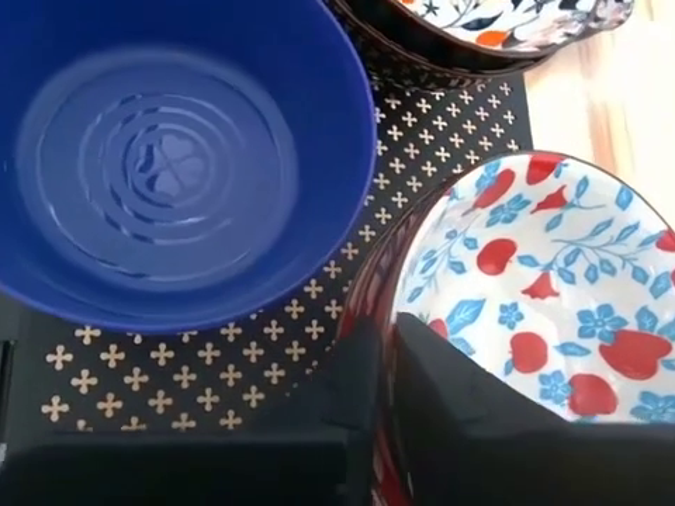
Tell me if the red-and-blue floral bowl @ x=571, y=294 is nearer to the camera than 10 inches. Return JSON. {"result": true}
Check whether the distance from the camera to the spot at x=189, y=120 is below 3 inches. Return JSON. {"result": false}
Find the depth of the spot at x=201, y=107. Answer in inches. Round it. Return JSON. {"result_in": 7}
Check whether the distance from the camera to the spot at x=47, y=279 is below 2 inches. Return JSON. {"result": false}
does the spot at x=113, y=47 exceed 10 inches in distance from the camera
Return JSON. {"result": false}
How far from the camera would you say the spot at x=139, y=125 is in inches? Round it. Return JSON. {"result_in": 6}
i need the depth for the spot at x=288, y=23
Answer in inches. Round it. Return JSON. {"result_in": 6}
